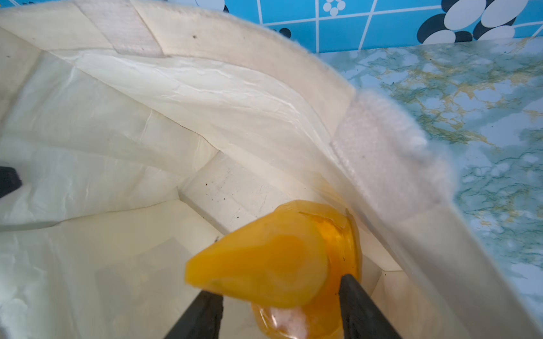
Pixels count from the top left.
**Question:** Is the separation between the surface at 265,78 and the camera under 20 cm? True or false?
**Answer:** true

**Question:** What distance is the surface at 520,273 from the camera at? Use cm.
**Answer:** 26.8 cm

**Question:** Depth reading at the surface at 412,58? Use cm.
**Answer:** 41.0 cm

